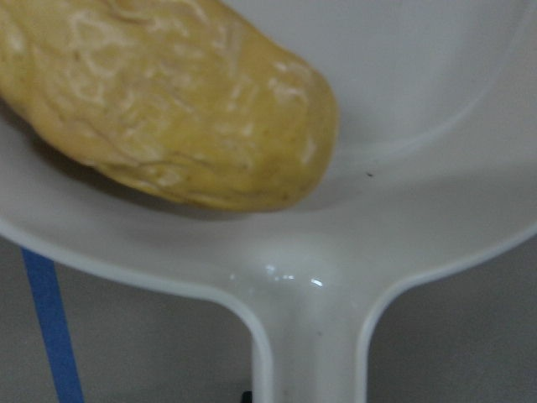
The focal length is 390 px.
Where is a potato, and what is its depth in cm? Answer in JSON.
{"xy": [169, 96], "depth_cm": 8.9}
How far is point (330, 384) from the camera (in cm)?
11.4
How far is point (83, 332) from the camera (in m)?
0.162
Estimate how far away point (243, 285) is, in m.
0.105
